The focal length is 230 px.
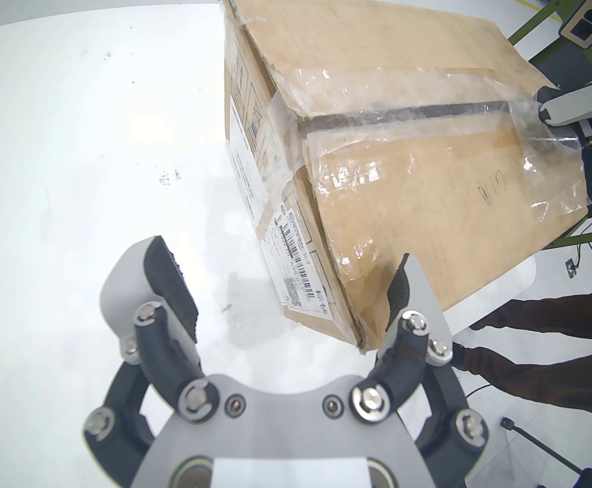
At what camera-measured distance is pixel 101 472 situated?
0.620 feet

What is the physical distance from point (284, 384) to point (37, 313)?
268 mm

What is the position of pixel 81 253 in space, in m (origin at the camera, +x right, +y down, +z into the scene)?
(-0.225, 0.010, 0.221)

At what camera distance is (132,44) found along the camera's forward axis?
27.8 cm

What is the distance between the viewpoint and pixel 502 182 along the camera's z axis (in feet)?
0.57

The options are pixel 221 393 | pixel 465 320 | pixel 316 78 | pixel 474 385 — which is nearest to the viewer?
pixel 221 393

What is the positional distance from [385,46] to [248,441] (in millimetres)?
231

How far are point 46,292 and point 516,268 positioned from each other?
26.65 inches

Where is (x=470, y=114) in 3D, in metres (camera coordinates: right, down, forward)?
(0.131, -0.097, 0.169)

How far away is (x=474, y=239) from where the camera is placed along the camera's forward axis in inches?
6.11

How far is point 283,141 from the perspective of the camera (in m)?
0.13

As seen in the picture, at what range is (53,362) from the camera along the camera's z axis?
196 millimetres

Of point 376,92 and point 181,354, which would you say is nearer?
point 181,354

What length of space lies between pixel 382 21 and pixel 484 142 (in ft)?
0.40

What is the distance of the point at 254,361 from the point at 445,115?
0.941 feet

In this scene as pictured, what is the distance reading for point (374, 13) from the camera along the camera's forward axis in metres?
0.17

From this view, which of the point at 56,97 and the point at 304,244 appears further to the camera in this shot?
the point at 56,97

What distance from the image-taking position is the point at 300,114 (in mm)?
113

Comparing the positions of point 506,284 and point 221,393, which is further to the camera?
point 506,284

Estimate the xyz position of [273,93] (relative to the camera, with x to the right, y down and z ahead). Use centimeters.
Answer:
(-1.3, -8.7, 12.9)

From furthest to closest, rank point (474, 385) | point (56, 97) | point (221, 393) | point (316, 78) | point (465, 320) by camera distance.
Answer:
1. point (474, 385)
2. point (465, 320)
3. point (56, 97)
4. point (316, 78)
5. point (221, 393)

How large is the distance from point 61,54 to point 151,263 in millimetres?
382

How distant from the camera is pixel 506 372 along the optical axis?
0.84 metres
